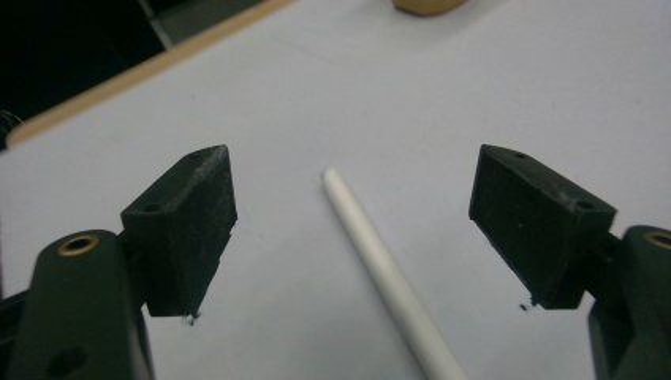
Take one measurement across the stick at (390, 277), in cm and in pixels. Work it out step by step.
Physical size ≈ 1.3 cm
Edge pixels: (376, 287), (400, 272)
Size in pixels = √((400 - 376)² + (287 - 272)²) = 28 px
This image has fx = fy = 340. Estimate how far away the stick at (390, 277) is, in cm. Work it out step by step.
Depth = focal length × physical size / size in pixels = 340 × 1.3 / 28 = 15.8 cm
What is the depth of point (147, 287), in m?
0.074
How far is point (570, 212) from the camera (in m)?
0.072
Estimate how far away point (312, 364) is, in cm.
14.2
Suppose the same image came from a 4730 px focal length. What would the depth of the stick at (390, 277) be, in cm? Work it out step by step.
Depth = focal length × physical size / size in pixels = 4730 × 1.3 / 28 = 219.6 cm
